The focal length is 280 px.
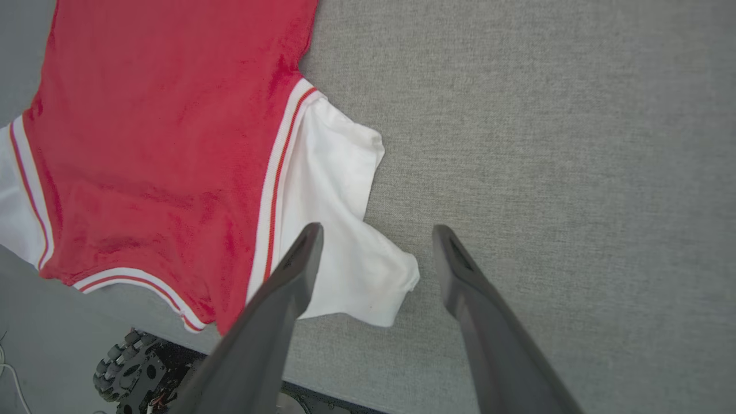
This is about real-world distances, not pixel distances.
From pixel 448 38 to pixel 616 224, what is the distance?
0.130 meters

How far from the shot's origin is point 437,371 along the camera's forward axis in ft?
0.528

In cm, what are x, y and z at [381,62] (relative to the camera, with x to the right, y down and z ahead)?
(0.8, -8.6, 16.7)

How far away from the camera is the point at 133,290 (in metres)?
0.237

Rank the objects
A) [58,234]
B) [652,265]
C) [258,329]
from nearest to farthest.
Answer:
[258,329] < [652,265] < [58,234]

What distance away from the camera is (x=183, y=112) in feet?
0.671

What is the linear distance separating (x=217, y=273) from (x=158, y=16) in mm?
213

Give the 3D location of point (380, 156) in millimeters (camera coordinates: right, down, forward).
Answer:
(8, -29, 164)

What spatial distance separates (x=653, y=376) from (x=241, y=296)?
22.9cm

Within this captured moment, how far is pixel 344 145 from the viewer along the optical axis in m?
0.165

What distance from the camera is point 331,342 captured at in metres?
0.181

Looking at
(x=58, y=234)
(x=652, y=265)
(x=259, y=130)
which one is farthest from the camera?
(x=58, y=234)

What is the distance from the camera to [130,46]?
8.92 inches

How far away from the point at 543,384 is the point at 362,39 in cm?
18.4

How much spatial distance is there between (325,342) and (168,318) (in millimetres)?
141

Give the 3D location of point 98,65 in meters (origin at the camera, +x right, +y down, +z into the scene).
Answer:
(-0.242, -0.127, 0.240)

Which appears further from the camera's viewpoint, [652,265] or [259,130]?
[259,130]

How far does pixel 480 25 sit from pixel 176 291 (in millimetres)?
270

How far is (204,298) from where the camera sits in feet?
0.648

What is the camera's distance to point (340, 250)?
0.539ft

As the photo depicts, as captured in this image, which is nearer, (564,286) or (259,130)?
(564,286)

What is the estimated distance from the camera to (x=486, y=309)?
0.072m

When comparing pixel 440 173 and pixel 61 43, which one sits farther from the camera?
pixel 61 43
